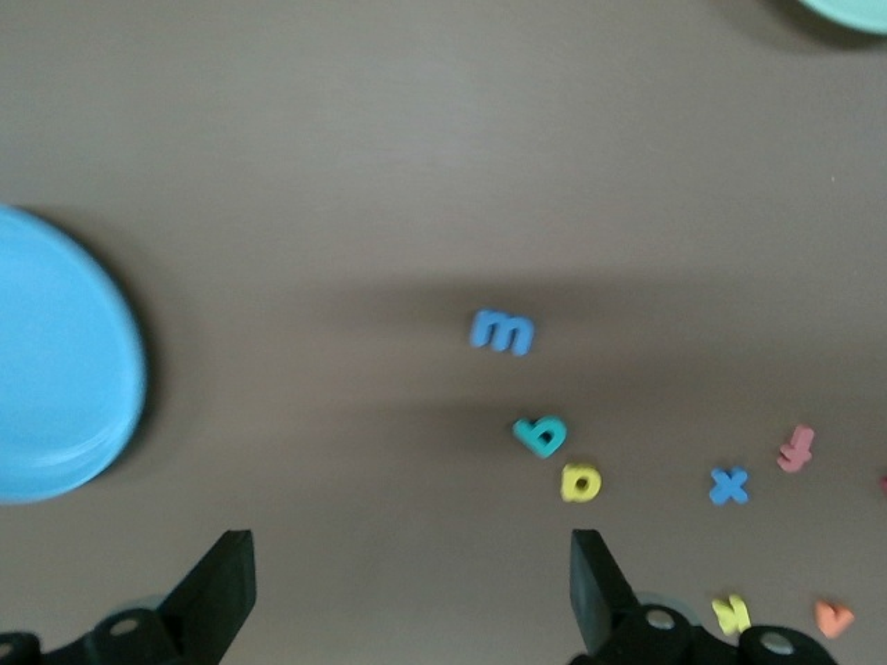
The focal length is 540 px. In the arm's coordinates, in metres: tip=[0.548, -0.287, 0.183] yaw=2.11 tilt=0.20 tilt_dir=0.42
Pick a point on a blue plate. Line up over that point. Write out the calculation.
Blue plate: at (72, 353)
Going straight down, the gripper lands at: (438, 347)
Offset right in the image ≈ -0.242 m
Offset up in the image ≈ 0.001 m
Image right, in the arm's axes = (cos(yaw), sin(yaw)) = (cos(2.11), sin(2.11)) = (-0.513, 0.858)
Image up, in the arm's axes = (-sin(yaw), cos(yaw)) = (-0.858, -0.513)
Move = offset right * image right + offset up * image up = -0.242 * (-0.513, 0.858) + 0.001 * (-0.858, -0.513) = (0.123, -0.208) m
Target = tip + move = (0.548, -0.287) + (0.123, -0.208) = (0.671, -0.495) m
Distance to move = sqrt(0.123^2 + (-0.208)^2) = 0.242 m
Already lined up (within 0.02 m)? 0.242 >= 0.02, so no
